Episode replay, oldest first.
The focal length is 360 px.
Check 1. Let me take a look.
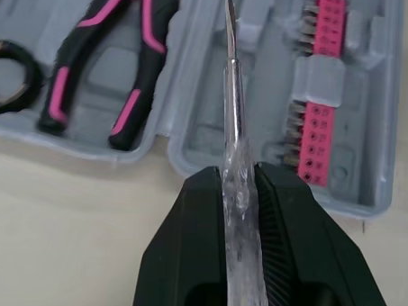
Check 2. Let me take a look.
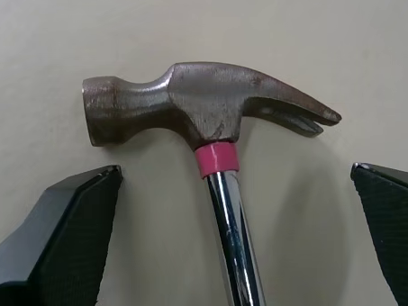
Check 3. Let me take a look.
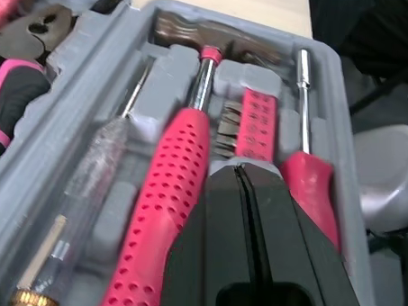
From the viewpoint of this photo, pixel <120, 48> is 18 cm away.
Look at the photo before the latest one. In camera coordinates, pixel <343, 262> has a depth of 11 cm.
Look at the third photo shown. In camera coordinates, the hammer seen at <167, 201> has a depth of 12 cm.
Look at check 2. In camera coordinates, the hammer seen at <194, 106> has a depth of 10 cm.
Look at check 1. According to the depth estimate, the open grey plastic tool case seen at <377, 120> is 20 cm from the camera.
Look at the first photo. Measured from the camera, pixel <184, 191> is 8 cm away.
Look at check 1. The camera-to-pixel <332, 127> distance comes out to 19 cm.
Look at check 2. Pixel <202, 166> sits 10 cm from the camera.
